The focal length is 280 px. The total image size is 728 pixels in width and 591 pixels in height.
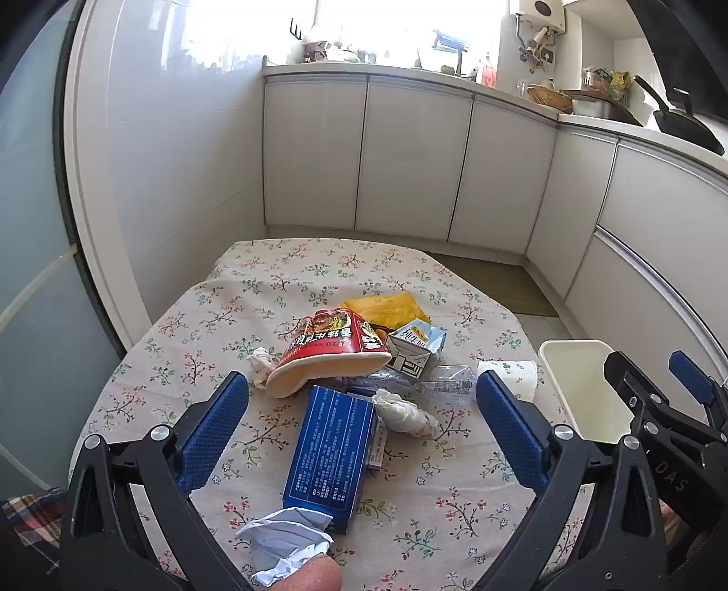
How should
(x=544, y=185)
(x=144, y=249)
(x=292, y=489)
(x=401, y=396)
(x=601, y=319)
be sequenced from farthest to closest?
(x=544, y=185) → (x=601, y=319) → (x=144, y=249) → (x=401, y=396) → (x=292, y=489)

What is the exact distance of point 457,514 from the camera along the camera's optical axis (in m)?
0.197

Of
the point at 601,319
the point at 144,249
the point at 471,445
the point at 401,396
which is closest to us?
the point at 471,445

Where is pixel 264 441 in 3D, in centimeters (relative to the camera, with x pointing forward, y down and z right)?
(25.0, 14.9, -10.3)

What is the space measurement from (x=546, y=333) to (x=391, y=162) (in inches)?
33.63

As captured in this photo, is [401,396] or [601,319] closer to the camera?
[401,396]

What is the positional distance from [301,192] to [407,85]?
600 millimetres

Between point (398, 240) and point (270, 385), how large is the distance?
100.2cm

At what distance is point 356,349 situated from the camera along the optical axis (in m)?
0.266

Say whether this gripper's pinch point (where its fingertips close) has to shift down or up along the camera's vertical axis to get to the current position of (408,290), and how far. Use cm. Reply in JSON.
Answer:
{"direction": "up", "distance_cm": 4.8}

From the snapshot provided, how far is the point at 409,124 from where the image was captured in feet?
2.917

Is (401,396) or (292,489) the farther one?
(401,396)

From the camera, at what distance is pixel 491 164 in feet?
3.100

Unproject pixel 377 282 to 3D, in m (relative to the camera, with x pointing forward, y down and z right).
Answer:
(0.491, -0.026, 0.024)

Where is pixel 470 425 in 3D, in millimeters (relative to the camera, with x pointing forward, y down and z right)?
(286, 148, 125)

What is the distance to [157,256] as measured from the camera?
501mm

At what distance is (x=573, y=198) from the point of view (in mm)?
779

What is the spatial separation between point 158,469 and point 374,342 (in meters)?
0.252

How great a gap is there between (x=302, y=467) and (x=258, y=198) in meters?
1.068

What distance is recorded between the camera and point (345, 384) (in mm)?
323

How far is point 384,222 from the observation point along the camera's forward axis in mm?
1134

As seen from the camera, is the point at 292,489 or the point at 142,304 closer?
the point at 292,489

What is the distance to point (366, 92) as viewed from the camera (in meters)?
0.822

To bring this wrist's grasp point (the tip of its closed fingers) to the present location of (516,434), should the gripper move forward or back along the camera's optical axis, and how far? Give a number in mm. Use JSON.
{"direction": "back", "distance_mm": 59}

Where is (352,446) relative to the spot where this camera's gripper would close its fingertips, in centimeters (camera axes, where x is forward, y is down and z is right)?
(7.6, 8.6, -0.8)

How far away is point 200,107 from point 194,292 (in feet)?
1.655

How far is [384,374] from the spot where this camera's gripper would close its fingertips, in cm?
16.3
